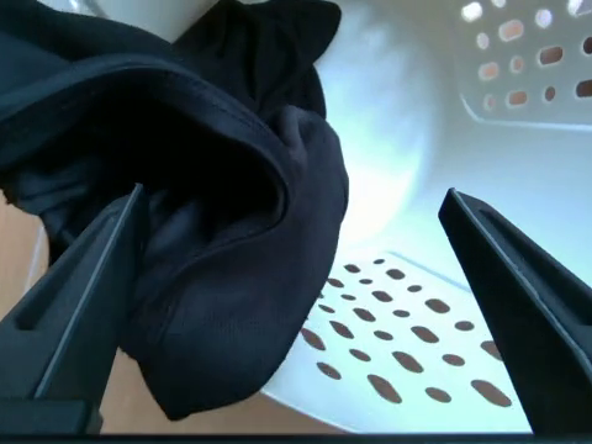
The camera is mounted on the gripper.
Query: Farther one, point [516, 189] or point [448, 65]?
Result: point [448, 65]
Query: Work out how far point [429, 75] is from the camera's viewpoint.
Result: 46.8 cm
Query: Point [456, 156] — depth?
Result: 44.8 cm
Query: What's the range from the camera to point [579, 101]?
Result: 34.4 cm
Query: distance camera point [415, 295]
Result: 34.3 cm
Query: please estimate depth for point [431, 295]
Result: 34.1 cm
